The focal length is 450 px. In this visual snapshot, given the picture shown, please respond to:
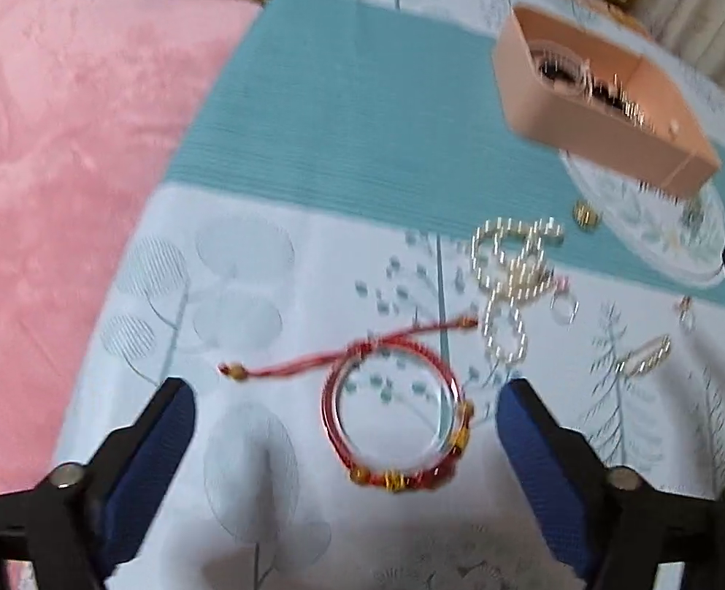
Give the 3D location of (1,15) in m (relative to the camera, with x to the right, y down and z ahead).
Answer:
(-0.530, -0.404, 0.401)

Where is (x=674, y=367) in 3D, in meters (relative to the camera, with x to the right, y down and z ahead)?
(0.186, 0.046, 0.218)

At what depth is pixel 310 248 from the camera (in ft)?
0.66

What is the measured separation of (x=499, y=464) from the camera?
0.17m

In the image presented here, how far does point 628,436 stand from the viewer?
0.19 m

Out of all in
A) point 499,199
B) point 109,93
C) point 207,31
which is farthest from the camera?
point 207,31

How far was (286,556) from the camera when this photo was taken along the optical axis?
0.14 metres

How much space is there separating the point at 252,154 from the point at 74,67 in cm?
35.9

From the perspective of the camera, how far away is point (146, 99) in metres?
0.38

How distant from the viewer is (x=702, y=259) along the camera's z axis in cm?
26.8

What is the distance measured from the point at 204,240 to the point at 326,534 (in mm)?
134

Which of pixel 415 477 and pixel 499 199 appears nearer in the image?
pixel 415 477

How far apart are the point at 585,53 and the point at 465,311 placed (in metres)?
0.29

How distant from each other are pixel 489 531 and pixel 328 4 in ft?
1.20

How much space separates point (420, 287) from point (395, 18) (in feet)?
0.79

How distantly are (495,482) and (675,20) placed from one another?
1.14 metres

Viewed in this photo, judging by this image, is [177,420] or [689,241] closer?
[177,420]

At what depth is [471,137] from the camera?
25.9 cm

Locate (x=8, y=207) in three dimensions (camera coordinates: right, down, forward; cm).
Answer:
(-31.4, -7.3, 30.3)

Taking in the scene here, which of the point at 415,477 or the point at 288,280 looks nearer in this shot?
the point at 415,477

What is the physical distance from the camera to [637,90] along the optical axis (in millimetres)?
333

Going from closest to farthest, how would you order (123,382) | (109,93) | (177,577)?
(177,577), (123,382), (109,93)

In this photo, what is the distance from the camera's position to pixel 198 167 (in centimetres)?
20.9
